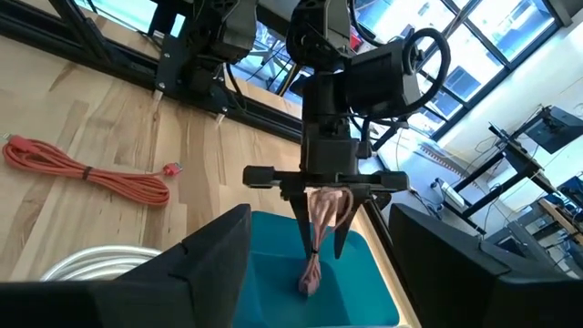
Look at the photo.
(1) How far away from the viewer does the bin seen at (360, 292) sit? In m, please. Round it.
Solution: 0.38
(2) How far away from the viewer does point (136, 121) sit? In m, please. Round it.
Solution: 0.41
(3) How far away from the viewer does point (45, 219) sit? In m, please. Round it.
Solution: 0.26
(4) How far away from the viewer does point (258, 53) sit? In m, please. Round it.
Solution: 3.04
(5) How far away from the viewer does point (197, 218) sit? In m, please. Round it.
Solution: 0.36
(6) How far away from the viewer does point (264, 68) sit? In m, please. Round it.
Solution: 2.99
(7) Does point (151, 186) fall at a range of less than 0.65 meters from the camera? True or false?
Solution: true
